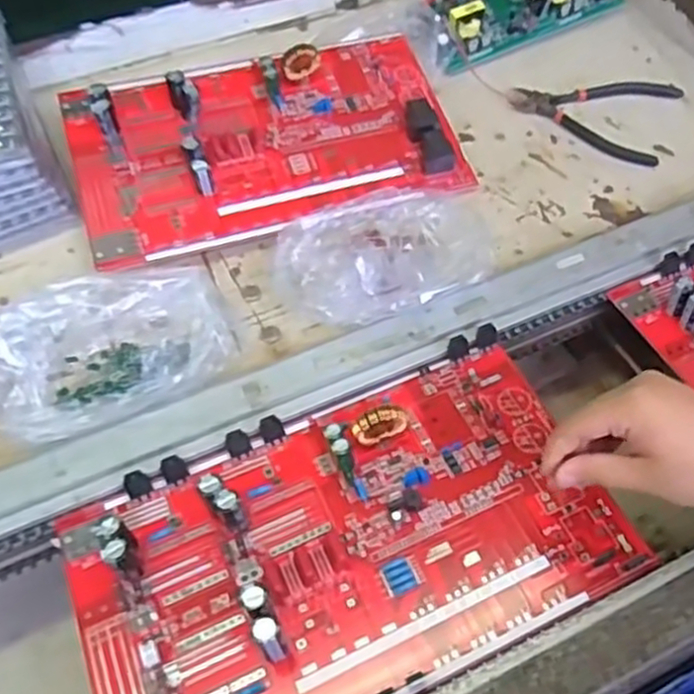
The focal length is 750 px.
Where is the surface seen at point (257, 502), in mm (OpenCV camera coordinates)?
(-56, 100, 486)

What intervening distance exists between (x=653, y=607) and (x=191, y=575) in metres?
0.272

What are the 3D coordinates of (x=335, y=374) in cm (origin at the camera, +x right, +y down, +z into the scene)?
(-0.7, 1.9, 53.4)

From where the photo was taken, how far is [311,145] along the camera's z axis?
0.678 m

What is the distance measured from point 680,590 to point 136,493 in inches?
13.25

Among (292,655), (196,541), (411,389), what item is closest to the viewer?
(292,655)

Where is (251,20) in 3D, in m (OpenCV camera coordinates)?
(-0.096, -0.340, 0.813)

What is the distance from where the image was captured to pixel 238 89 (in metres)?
0.714

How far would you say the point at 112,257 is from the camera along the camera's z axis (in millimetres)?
618

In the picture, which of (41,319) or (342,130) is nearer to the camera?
(41,319)

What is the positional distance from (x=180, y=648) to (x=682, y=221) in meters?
0.490

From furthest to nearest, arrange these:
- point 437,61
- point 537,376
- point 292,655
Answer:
1. point 437,61
2. point 537,376
3. point 292,655

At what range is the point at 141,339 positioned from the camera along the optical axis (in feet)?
1.956

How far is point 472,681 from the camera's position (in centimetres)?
39.0

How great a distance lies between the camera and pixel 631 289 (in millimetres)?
568

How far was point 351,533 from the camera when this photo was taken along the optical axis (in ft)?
1.521

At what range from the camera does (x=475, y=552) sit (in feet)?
1.456

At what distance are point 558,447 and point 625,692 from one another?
13.2 centimetres

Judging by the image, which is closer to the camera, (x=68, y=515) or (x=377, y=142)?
(x=68, y=515)

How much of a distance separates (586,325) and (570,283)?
4.6cm

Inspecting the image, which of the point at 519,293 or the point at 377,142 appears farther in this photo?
the point at 377,142

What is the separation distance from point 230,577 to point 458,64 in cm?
53.1

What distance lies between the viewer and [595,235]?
0.605m
